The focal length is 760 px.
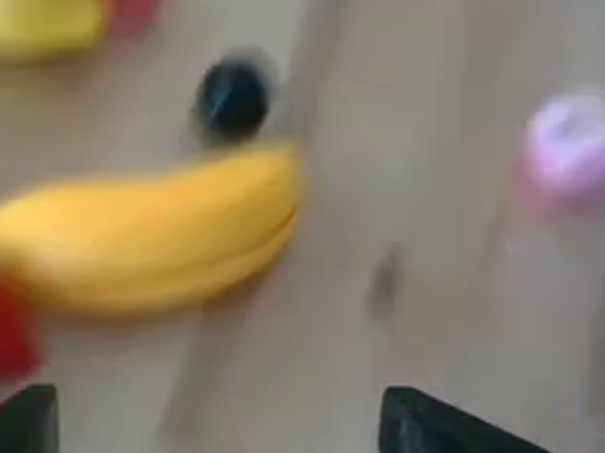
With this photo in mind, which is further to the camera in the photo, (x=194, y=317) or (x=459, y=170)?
(x=459, y=170)

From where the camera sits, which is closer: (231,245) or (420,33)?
(231,245)

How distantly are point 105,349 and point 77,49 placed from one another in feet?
0.35

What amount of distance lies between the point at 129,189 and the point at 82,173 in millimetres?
39

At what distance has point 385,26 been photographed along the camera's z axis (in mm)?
281

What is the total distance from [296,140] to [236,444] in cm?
10.1

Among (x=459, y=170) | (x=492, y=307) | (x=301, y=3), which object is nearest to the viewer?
(x=492, y=307)

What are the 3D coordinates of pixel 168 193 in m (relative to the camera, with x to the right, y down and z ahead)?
(-0.036, -0.009, 0.198)

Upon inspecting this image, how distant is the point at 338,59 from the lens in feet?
0.89

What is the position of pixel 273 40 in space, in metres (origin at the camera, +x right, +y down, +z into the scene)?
(-0.011, -0.064, 0.268)

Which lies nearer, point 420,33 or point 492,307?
point 492,307

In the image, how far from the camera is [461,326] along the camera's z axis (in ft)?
0.76

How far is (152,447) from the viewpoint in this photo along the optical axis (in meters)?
0.19

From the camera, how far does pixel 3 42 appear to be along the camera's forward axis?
223mm

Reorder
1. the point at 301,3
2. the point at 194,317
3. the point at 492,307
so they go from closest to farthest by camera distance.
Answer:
the point at 194,317 < the point at 492,307 < the point at 301,3

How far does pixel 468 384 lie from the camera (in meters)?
0.22

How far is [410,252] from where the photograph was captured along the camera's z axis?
0.786ft

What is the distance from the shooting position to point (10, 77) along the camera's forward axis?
0.24 metres

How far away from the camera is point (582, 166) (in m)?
0.24

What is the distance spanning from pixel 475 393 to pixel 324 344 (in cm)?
4.4

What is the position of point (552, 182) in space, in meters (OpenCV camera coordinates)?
(0.073, -0.013, 0.247)
